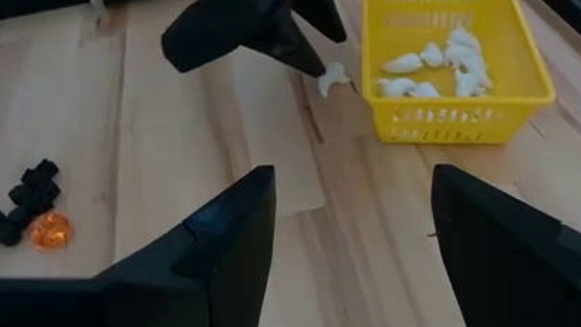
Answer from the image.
The arm's lateral step to align the jaws with the yellow bin at (419, 0) is 8.2cm to the right.
In the wrist view, the vertical jog that puts the tool tip in line with the yellow bin at (419, 0) is 0.1cm up.
The gripper's remaining advance to be level with the yellow bin at (419, 0) is 29.6cm.
